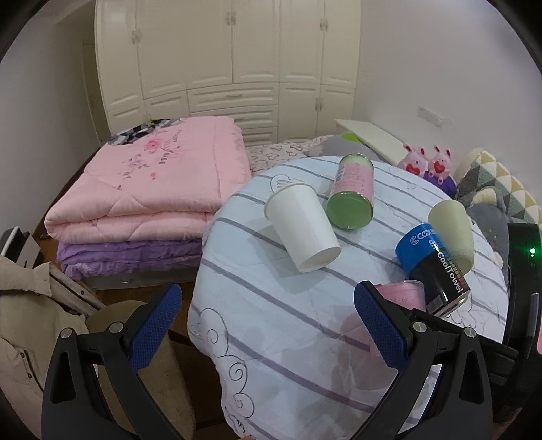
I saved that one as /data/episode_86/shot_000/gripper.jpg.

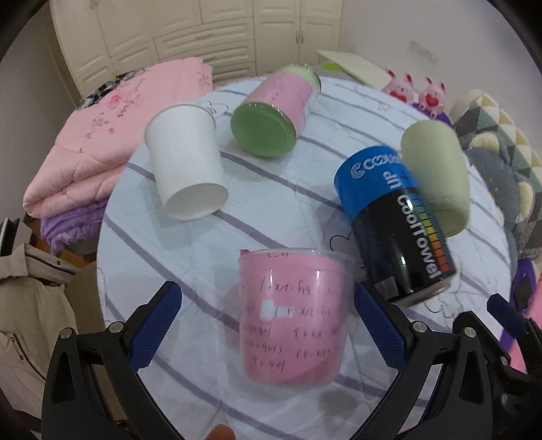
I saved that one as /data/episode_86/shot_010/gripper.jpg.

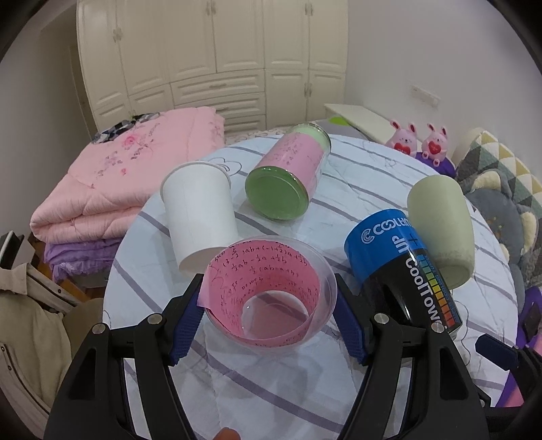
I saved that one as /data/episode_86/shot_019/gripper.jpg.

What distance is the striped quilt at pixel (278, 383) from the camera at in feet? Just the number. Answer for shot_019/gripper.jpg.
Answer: 0.4
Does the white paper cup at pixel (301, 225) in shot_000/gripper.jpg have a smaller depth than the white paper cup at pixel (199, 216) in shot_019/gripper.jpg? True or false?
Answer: false
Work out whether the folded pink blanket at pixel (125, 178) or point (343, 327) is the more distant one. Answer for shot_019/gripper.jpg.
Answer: folded pink blanket at pixel (125, 178)
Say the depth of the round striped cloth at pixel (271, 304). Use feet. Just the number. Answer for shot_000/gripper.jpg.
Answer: 0.7
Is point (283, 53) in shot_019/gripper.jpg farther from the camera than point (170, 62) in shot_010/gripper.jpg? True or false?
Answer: true
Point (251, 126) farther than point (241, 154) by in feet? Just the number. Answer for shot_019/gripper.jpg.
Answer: 4.7
